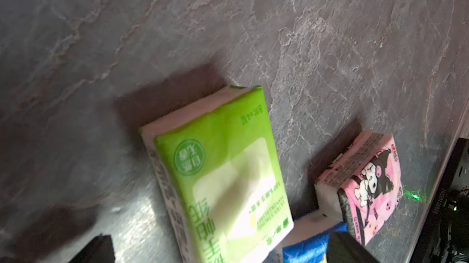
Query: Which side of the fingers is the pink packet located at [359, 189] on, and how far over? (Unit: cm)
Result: 8.8 cm right
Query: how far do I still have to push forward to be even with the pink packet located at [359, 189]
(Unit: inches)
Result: approximately 2.5 in
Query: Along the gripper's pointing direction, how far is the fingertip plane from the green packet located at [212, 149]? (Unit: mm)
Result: approximately 20 mm
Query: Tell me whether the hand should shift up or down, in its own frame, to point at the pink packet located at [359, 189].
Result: down
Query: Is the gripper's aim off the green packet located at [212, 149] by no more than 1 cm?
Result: no
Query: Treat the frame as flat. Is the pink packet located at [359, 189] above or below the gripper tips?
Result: above
